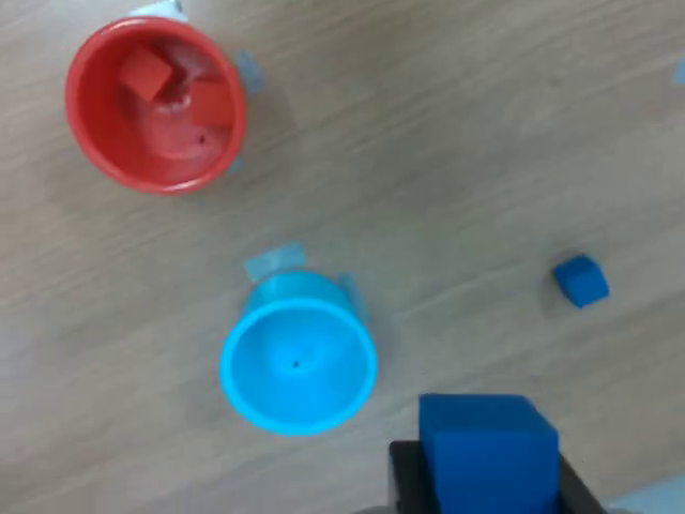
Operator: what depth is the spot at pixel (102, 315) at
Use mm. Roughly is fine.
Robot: 474 mm.
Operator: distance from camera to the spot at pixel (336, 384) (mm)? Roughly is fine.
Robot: 462 mm.
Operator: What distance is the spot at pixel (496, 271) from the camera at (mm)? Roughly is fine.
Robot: 483 mm.
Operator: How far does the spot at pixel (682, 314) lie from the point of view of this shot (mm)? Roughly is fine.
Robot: 507 mm.
